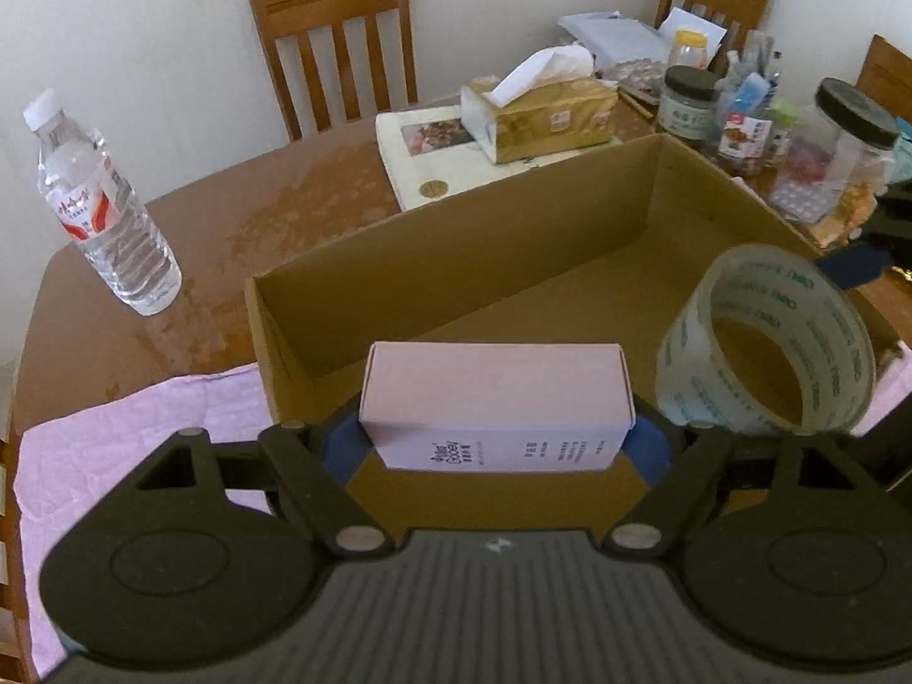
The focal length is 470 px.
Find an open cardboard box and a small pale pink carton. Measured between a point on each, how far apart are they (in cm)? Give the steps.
Open cardboard box: pixel (454, 218), depth ~ 26.9 cm
Small pale pink carton: pixel (495, 404), depth ~ 12.3 cm
Gap in the image plane ~ 7.6 cm
Depth gap = 26.9 - 12.3 = 14.6 cm
Straight-line distance = sqrt(gap in the image plane**2 + depth gap**2) = sqrt(7.6**2 + 14.6**2) = 16.5 cm
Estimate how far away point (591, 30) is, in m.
1.07
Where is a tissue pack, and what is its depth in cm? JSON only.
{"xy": [542, 118], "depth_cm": 40.7}
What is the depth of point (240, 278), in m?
0.37
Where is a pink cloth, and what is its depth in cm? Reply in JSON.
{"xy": [126, 433], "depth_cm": 26.1}
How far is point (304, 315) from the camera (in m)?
0.26
